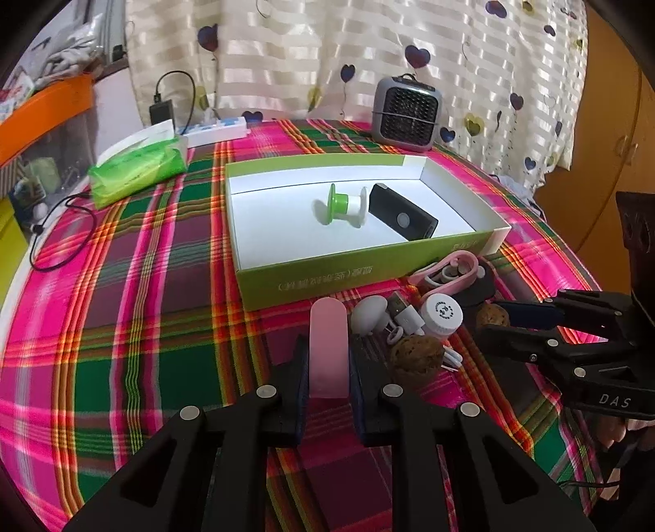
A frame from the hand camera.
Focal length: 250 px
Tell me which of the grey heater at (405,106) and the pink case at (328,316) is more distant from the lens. As for the grey heater at (405,106) and the pink case at (328,316), the farther away is the grey heater.
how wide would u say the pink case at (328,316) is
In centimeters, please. The pink case at (328,316) is approximately 1.7 cm in width.
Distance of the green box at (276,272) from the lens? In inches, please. The green box at (276,272) appears at a camera distance of 5.2 in.
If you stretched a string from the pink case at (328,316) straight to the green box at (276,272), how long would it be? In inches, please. The distance separating the pink case at (328,316) and the green box at (276,272) is roughly 1.4 in.
